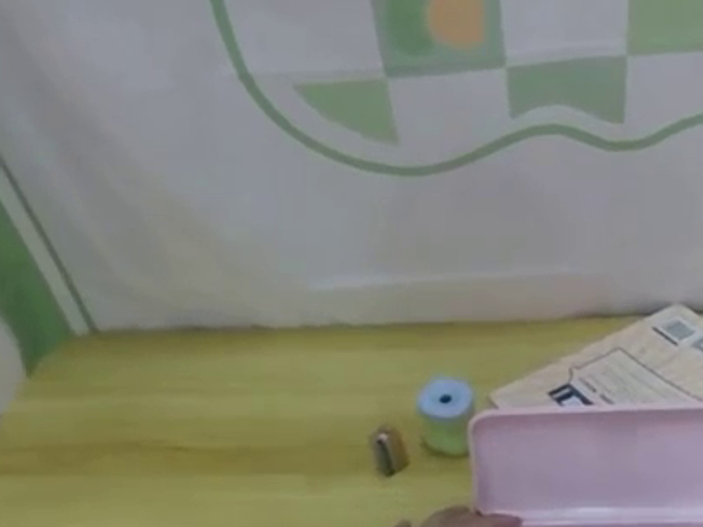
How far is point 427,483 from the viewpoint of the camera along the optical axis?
0.63 m

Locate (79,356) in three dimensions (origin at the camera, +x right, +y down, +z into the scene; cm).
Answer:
(-25.6, 10.0, 83.7)

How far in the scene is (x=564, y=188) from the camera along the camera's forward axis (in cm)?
65.3

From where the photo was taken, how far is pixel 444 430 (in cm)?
66.3

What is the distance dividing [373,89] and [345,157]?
0.229 ft

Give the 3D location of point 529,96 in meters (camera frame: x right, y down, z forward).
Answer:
(0.128, -0.133, 0.590)

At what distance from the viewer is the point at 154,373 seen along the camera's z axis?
796mm

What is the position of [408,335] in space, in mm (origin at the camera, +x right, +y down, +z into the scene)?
(56, 77, 794)

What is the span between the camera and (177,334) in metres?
0.85

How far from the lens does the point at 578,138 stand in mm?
616

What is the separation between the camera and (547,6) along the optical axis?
1.770 ft

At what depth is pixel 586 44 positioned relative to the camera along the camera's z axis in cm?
55.4

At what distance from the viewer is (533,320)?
0.77 metres
